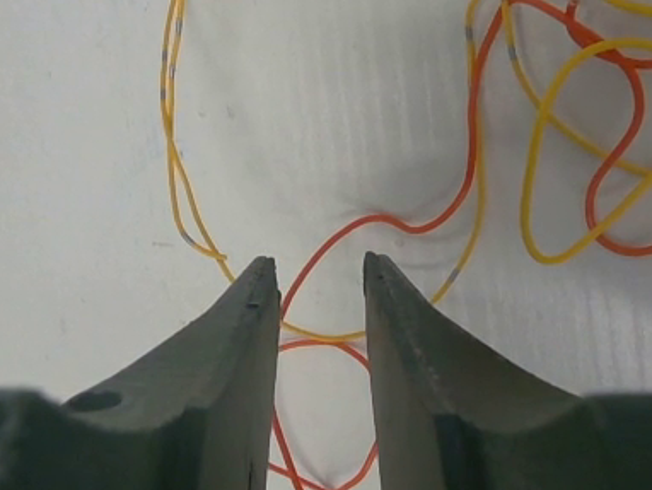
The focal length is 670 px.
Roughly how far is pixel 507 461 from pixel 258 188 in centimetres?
16.6

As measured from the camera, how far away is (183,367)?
0.284 ft

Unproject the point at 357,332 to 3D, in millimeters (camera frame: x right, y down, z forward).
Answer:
(9, 26, 202)

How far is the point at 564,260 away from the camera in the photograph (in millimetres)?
158

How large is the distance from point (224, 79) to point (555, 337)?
119 millimetres

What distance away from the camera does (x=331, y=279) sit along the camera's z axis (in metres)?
0.201

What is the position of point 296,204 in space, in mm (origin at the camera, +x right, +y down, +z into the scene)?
(-9, -13, 199)

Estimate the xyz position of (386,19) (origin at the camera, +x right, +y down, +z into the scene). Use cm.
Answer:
(1.5, -5.7, 16.5)

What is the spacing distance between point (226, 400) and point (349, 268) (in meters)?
0.121

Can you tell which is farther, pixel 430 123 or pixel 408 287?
pixel 430 123

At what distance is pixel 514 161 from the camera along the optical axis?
15.8 cm

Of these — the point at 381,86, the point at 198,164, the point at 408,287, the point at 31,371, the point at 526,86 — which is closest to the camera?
the point at 408,287

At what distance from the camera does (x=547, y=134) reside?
15.2 cm

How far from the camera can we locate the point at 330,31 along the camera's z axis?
0.572 ft

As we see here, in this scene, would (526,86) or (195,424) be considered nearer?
(195,424)

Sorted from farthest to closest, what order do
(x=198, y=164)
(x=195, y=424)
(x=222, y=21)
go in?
(x=198, y=164) → (x=222, y=21) → (x=195, y=424)

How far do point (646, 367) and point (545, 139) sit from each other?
5.8cm

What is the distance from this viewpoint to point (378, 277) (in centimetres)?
12.7

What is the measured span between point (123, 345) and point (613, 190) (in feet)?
0.645

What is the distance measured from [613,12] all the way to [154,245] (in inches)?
6.63

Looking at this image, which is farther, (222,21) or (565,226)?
(222,21)

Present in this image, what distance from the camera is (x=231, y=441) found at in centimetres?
7.8

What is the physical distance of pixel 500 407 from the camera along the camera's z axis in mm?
70
